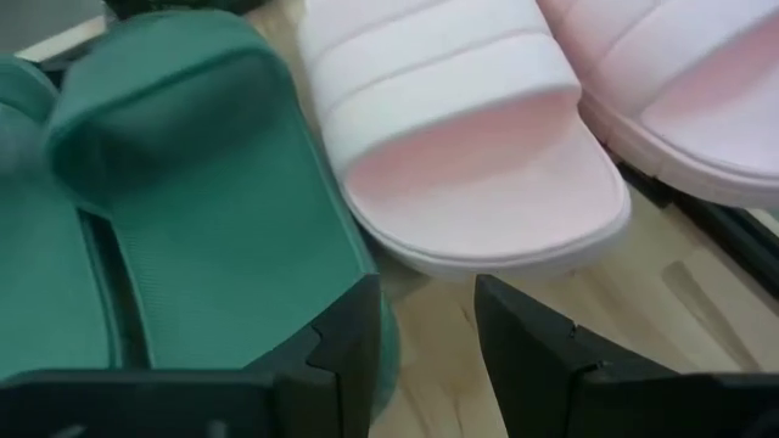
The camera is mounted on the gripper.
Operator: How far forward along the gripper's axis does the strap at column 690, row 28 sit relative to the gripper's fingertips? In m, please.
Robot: About 0.039m
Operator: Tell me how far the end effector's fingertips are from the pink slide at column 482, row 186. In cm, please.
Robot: About 4.5cm
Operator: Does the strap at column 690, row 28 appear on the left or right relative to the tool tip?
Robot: Right
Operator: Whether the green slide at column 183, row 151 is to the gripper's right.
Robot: No
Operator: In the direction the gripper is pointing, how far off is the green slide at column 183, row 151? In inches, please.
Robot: About 2.9in
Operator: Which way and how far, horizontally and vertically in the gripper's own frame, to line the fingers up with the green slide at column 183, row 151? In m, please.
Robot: Left by 0.100m / up by 0.024m
